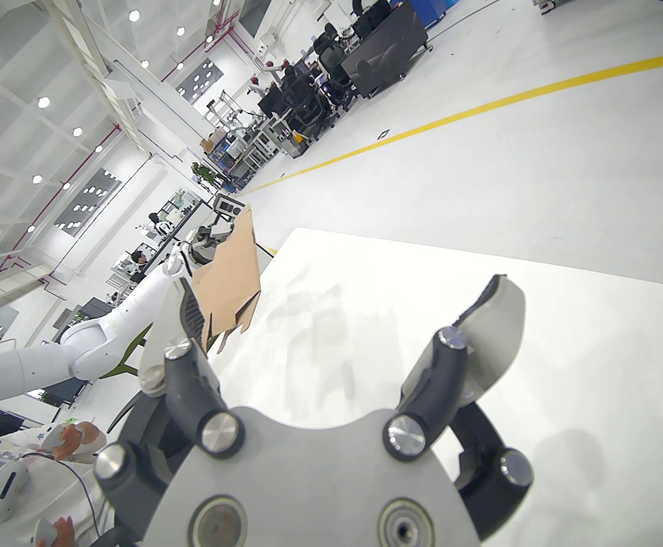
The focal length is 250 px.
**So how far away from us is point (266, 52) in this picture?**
562.1 centimeters

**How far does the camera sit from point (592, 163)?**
89.6 centimeters

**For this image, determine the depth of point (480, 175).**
129.6 centimeters

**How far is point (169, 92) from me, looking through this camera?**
475.4 centimeters

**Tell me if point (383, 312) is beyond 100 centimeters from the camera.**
no

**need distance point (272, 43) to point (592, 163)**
681.2 centimeters

